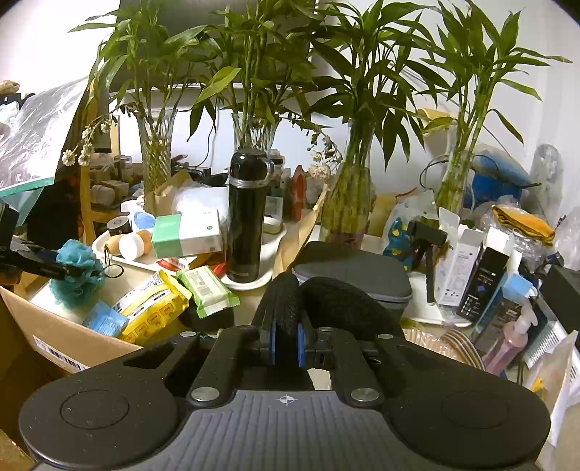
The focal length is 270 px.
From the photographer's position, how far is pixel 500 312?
342mm

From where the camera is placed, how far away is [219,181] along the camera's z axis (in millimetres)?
885

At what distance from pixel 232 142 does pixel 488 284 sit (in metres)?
1.055

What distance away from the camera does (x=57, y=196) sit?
1.891ft

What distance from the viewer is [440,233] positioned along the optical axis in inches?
18.06

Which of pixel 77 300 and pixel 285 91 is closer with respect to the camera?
pixel 77 300

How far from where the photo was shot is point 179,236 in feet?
1.550

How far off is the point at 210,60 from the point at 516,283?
73.1 centimetres

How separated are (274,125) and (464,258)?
0.451 m

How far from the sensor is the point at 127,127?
110.0 centimetres

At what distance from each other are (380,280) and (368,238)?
0.990 ft

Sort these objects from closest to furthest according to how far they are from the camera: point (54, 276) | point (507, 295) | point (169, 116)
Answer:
point (54, 276) → point (507, 295) → point (169, 116)

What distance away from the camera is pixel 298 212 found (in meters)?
0.889

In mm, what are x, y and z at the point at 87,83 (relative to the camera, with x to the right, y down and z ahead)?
(-631, -533, 558)

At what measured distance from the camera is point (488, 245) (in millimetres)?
404

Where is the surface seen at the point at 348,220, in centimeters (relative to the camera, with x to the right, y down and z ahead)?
(13.4, -6.8, 58.6)

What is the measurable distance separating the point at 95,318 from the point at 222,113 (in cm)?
99.2

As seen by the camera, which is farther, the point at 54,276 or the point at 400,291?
the point at 400,291

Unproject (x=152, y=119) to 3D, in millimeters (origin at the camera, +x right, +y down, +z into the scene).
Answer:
(-316, -309, 526)

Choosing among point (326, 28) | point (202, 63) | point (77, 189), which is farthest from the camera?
point (77, 189)

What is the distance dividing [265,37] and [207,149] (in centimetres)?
81.1

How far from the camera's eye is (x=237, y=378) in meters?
0.064

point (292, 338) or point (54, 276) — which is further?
point (54, 276)
